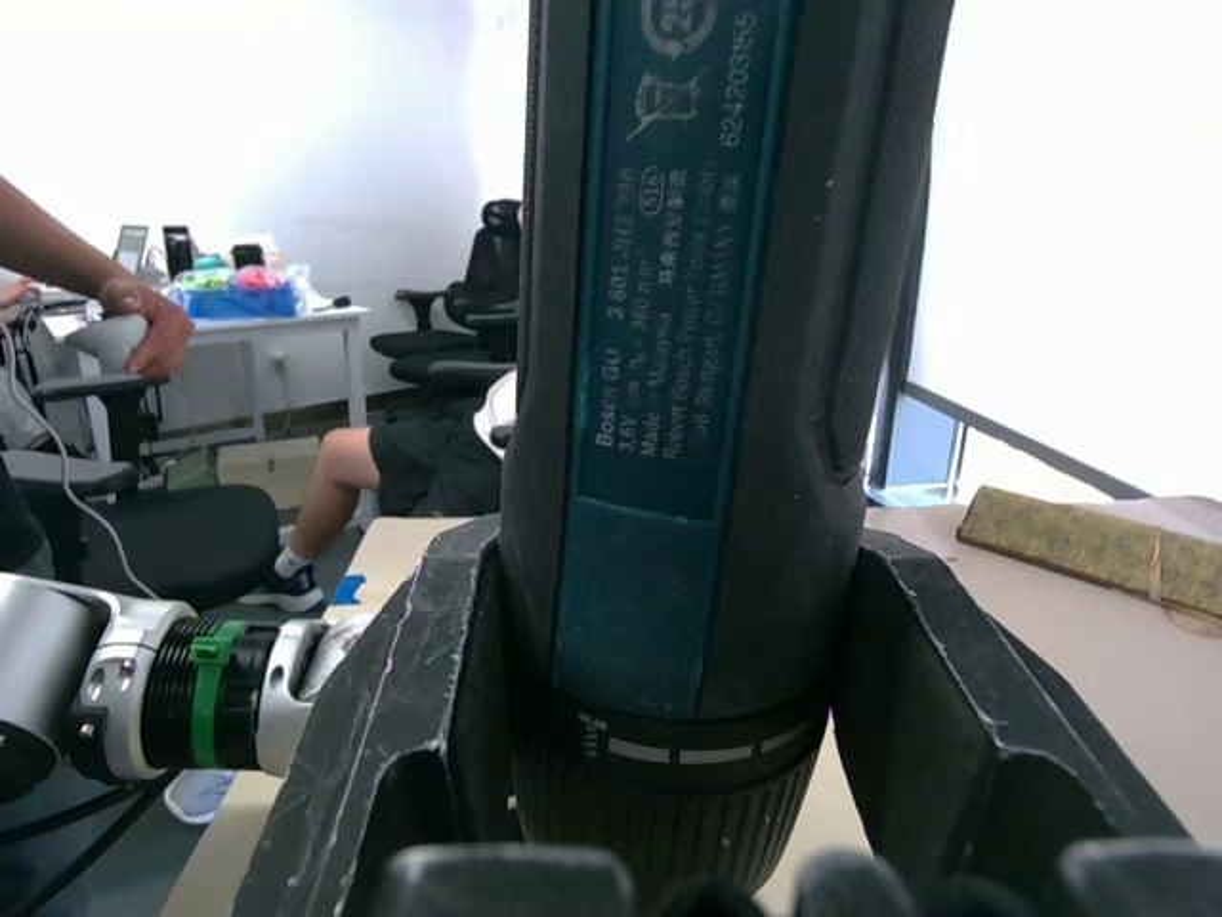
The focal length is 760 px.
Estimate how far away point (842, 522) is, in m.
0.069
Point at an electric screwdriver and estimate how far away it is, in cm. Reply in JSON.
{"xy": [728, 151], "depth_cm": 5.7}
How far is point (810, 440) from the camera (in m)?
0.064
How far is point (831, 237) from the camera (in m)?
0.059
